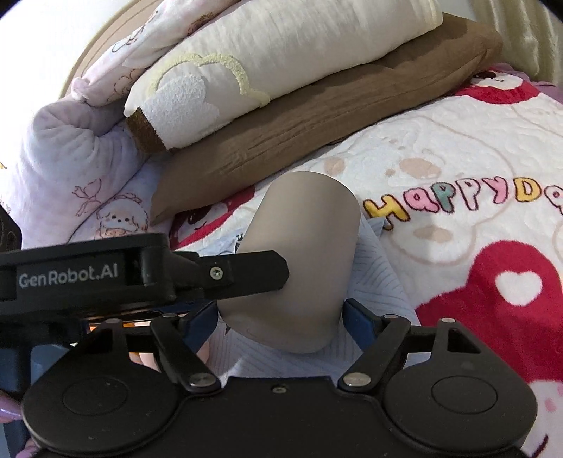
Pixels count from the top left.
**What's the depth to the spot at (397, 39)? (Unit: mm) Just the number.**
241

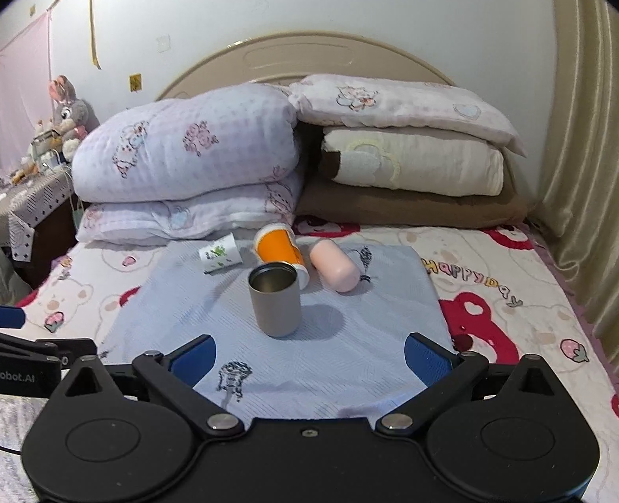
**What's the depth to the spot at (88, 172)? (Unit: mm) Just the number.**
584

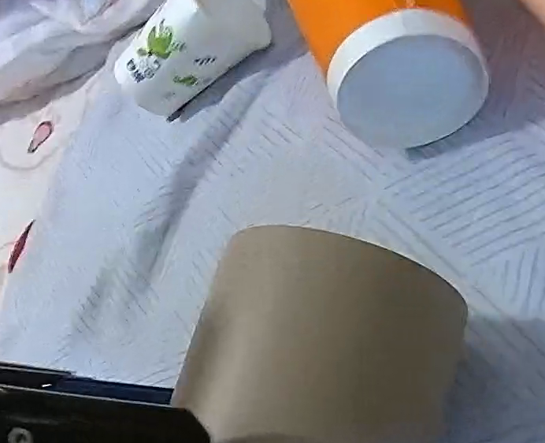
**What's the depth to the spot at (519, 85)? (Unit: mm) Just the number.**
215

